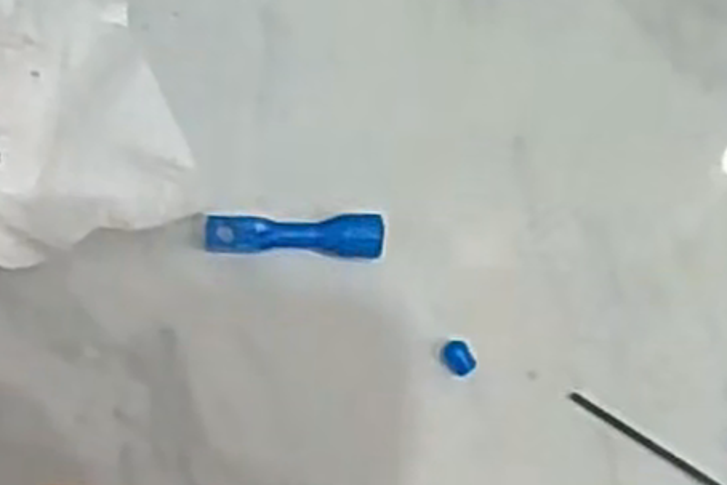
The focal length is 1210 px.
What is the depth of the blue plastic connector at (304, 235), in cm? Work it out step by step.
Edge pixels: (202, 237), (385, 237)
Physical span: about 3.9 cm
Span in pixels = 385 - 202 = 183 px
Depth = focal length * physical span / span in pixels = 1210 * 3.9 / 183 = 25.8 cm
